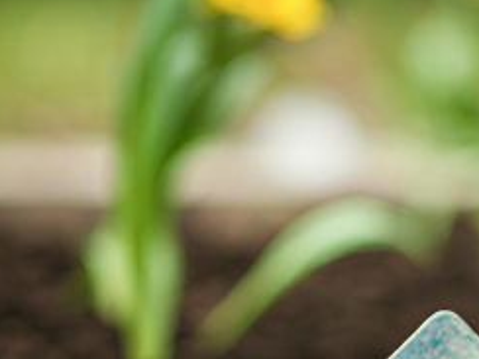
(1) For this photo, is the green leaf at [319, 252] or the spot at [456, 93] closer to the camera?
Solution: green leaf at [319, 252]
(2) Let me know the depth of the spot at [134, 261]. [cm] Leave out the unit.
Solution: 61.4
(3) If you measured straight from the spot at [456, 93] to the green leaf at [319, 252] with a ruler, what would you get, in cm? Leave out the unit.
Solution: 19.3
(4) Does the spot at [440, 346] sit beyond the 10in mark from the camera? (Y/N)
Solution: Y
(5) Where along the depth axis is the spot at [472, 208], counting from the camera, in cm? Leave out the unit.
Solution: 79.9
